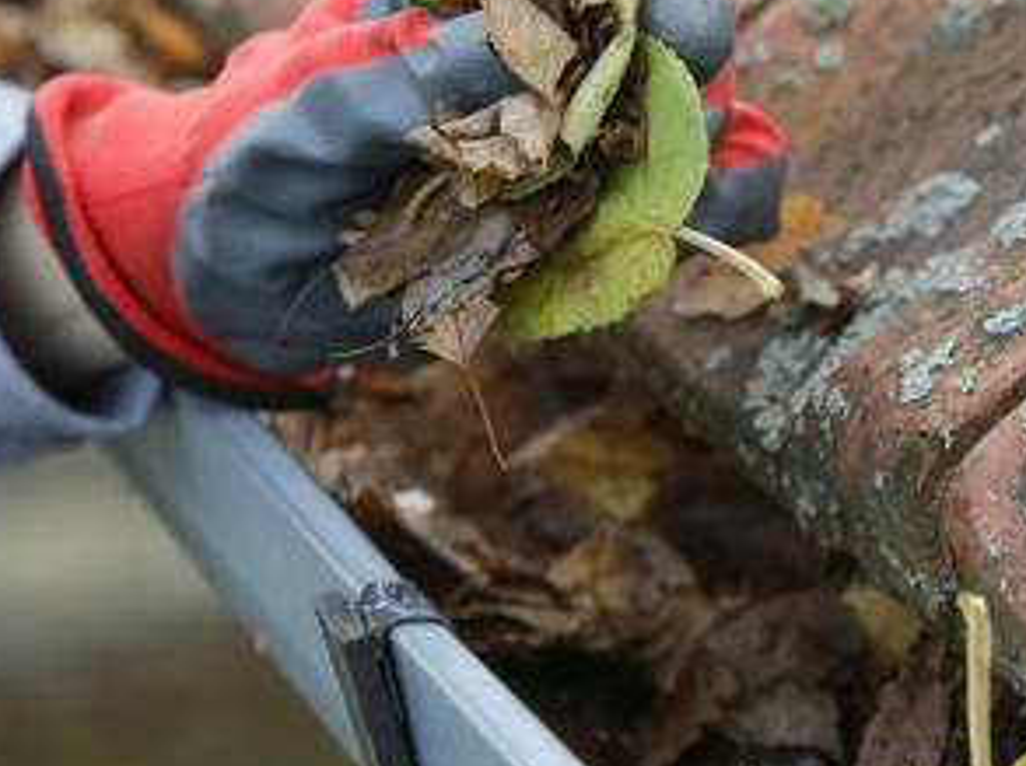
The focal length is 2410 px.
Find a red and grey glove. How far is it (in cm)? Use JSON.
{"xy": [320, 162], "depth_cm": 52.6}
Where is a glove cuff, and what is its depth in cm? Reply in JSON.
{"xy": [134, 236], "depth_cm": 58.4}
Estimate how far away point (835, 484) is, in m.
0.531
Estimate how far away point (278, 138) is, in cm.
52.3
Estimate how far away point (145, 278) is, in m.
0.589
